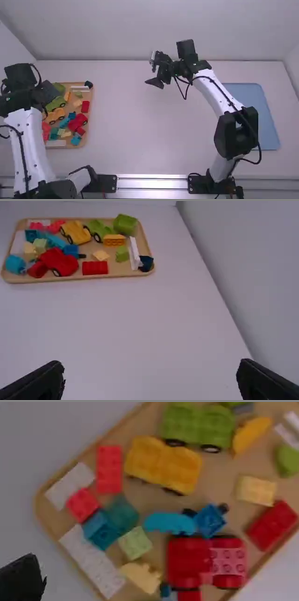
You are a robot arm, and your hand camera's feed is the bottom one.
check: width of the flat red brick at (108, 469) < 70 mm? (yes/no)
Yes.

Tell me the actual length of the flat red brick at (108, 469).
Roughly 66 mm.

